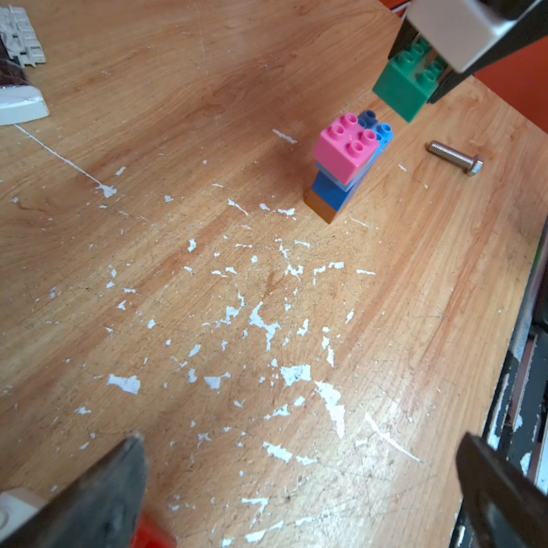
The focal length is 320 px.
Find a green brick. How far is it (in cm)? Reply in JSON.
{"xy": [406, 83], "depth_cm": 15.8}
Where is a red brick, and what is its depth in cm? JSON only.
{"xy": [150, 541], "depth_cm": 15.5}
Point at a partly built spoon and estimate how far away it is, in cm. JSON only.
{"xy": [345, 165], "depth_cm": 21.7}
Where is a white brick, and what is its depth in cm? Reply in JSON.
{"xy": [2, 513], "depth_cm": 14.5}
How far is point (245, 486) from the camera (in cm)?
19.3
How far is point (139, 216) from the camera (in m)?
0.247
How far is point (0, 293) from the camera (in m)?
0.199
